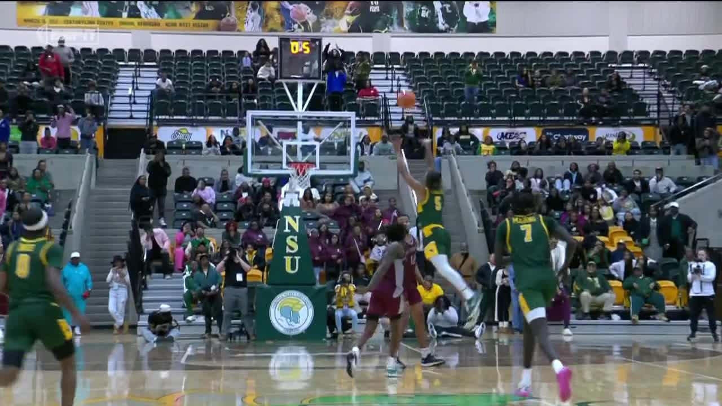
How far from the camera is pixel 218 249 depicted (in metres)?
23.6

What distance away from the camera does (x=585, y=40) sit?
4141cm

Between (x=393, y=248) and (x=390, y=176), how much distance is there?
15.8 m

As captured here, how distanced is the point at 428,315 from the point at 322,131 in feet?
14.2

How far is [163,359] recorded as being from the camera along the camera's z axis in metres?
16.3

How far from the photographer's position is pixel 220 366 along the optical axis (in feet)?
49.1

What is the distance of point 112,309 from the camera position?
73.4 feet

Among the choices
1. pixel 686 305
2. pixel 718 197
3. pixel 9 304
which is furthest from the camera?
pixel 718 197

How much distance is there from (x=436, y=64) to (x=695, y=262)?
17600mm

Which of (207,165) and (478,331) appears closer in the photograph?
(478,331)

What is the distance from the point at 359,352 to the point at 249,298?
8.41 m

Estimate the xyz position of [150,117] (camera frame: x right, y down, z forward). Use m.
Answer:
(-6.13, -2.50, 30.73)

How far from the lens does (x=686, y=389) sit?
12.0m

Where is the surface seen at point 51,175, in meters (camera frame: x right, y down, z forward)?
(-7.92, -0.70, 26.98)

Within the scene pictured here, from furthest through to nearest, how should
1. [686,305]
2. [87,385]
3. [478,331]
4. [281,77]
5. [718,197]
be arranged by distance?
[718,197] > [686,305] > [281,77] > [478,331] > [87,385]

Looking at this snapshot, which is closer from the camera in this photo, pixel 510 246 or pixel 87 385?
pixel 510 246

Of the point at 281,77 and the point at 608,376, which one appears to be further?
the point at 281,77

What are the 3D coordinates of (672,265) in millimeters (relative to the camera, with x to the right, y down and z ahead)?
(7295, 1475, 24766)

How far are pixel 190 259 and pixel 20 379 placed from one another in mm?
9043

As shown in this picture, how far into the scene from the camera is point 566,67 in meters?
37.0

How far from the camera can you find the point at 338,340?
2009 cm

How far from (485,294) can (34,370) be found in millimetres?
10367

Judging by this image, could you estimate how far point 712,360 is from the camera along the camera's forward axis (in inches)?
627
